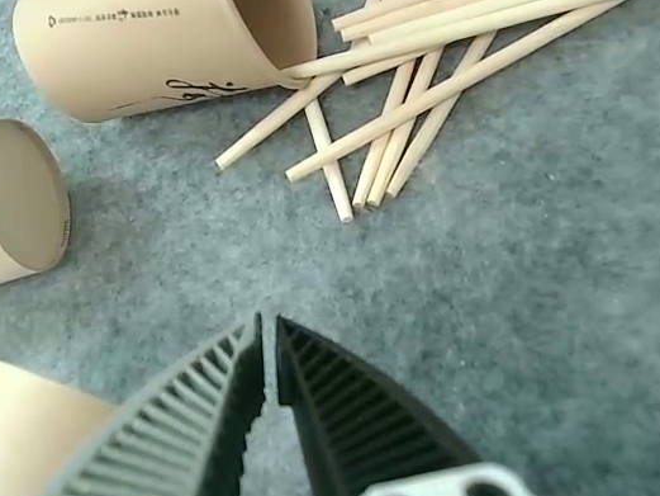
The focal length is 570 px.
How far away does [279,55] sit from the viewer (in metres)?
0.177

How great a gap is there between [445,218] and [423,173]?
15 mm

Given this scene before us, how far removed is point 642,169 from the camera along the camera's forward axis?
14.8 centimetres

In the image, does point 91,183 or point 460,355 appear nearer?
point 460,355

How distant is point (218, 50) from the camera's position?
0.149 meters

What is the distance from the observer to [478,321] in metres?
0.146

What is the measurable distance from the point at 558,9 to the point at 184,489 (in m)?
0.149

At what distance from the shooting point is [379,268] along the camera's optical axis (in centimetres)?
15.4

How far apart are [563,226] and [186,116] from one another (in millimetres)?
118

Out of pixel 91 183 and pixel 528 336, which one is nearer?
pixel 528 336

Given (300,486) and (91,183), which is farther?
(91,183)

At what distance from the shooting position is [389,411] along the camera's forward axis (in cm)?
9.6

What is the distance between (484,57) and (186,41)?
0.085m

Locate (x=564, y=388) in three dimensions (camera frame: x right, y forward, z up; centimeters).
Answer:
(5.4, 13.7, -3.3)

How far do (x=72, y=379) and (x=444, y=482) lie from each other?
0.124 metres

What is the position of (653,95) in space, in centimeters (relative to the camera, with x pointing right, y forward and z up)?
(8.5, 15.3, 4.0)

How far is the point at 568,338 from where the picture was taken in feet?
0.460

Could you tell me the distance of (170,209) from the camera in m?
0.175

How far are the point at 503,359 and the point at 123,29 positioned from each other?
0.130 metres

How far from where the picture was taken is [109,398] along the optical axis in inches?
6.29

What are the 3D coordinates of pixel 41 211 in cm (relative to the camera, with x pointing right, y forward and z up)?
(-8.3, 16.3, 1.1)
